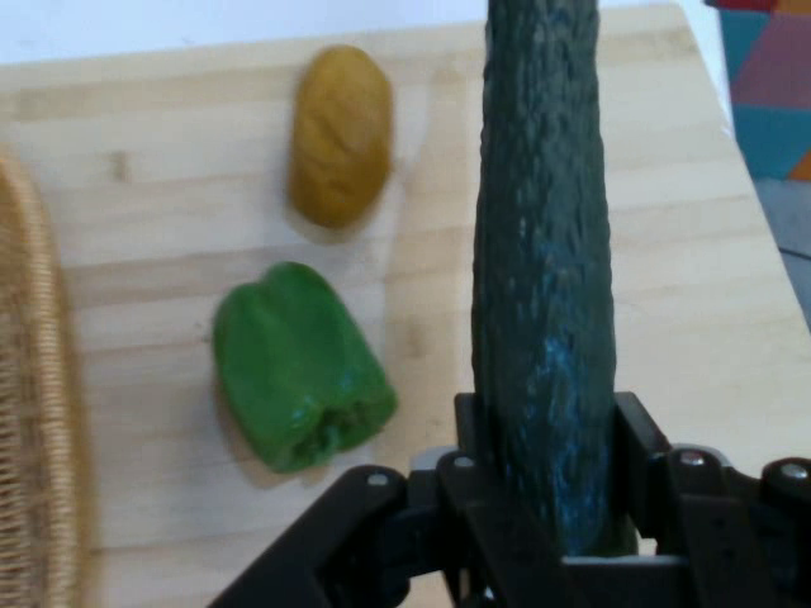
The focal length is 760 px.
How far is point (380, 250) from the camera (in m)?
0.404
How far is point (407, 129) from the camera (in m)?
0.436
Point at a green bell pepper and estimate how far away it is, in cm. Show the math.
Pixel: (308, 392)
Edge pixels: (246, 283), (340, 450)
Size in the image = √((340 − 246)² + (450 − 283)²) = 192 px
Real size ≈ 8.3 cm
Distance = focal length × real size ÷ size in the image = 760 × 8.3 ÷ 192 = 32.9 cm
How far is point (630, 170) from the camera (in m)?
0.427
